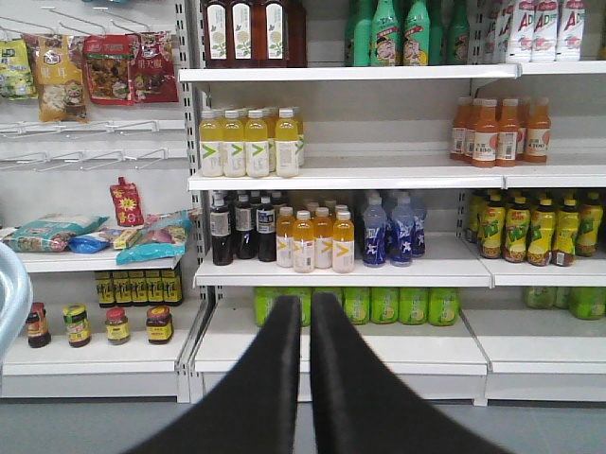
Question: The surface at (41,427) from the surface at (535,224), distance?
(A) 1.6 metres
(B) 0.2 metres
(C) 0.8 metres
(D) 0.4 metres
Answer: A

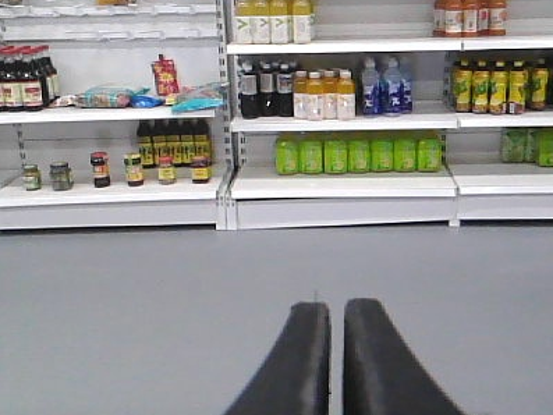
Question: The surface at (433,410) from the surface at (169,204), distance?
(A) 2.6 metres
(B) 1.6 metres
Answer: A

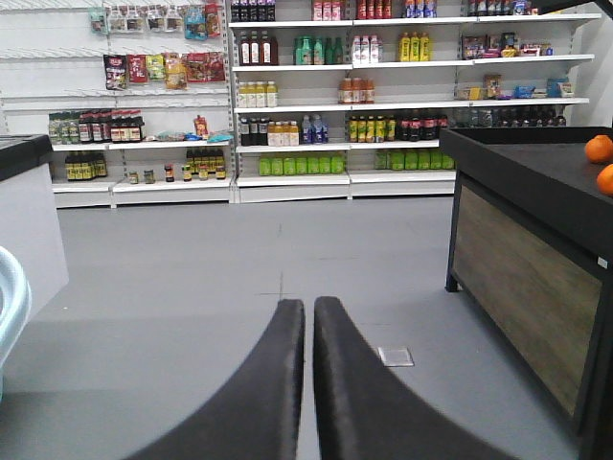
Question: The surface at (218,288) from the surface at (86,96), distance?
(A) 7.5 metres
(B) 13.5 metres
(C) 4.2 metres
(D) 2.3 metres
Answer: D

